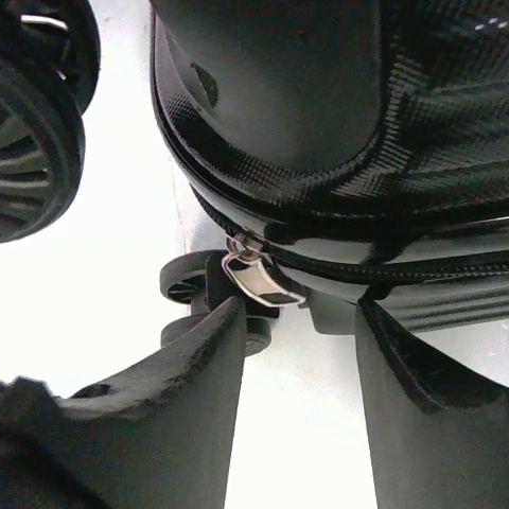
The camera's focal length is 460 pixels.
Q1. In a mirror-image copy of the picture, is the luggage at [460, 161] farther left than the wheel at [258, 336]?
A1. yes

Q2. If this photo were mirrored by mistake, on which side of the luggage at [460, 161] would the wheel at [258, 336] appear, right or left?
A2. right

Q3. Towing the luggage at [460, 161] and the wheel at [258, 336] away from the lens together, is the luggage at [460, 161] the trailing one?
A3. yes

